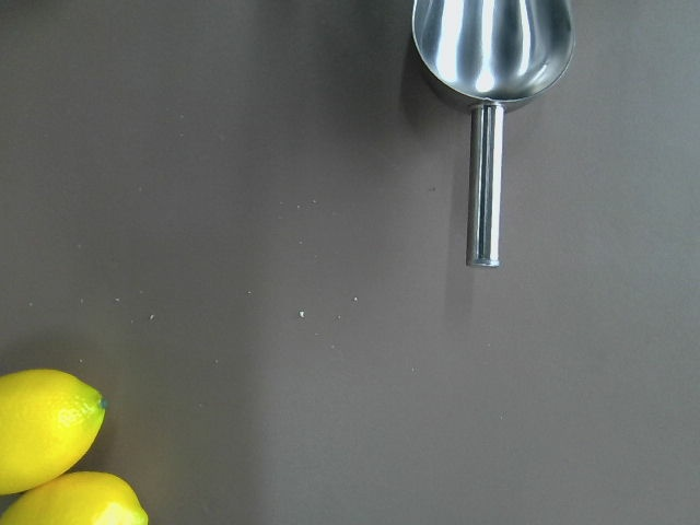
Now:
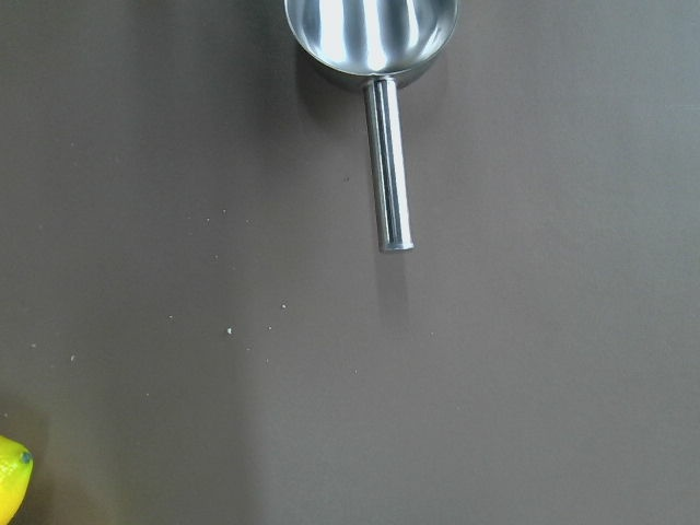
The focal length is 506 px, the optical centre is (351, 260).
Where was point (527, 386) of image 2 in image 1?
[568, 407]
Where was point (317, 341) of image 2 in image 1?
[381, 336]
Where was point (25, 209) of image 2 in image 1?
[128, 170]
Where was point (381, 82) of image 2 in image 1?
[490, 107]
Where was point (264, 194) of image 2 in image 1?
[353, 191]
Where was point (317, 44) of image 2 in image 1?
[435, 60]
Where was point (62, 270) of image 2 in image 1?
[155, 233]
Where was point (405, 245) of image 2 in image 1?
[492, 262]
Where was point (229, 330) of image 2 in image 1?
[301, 313]
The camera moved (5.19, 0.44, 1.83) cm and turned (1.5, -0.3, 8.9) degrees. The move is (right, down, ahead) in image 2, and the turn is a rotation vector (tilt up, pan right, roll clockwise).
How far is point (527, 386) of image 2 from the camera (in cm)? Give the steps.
Match in image 1: (568, 407)
Lens distortion: small
Without the rotation = (568, 407) rotated by (-1.5, 0.3, -8.9) degrees = (594, 386)
Disparity in x = 594 - 527 = 67 px
Pixels from centre = 594 - 351 = 243 px
Depth = (focal length · move right - pixels from centre · move ahead) / disparity = (506 · 5.19 - 243 · 1.83) / 67 = (2626.14 - 444.69) / 67 = 2181.45 / 67 = 32.6 cm
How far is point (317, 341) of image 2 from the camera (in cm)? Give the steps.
Match in image 1: (381, 336)
Lens distortion: small
Without the rotation = (381, 336) rotated by (-1.5, 0.3, -8.9) degrees = (396, 344)
Disparity in x = 396 - 317 = 79 px
Pixels from centre = 396 - 351 = 45 px
Depth = (focal length · move right - pixels from centre · move ahead) / disparity = (506 · 5.19 - 45 · 1.83) / 79 = (2626.14 - 82.35) / 79 = 2543.79 / 79 = 32.2 cm
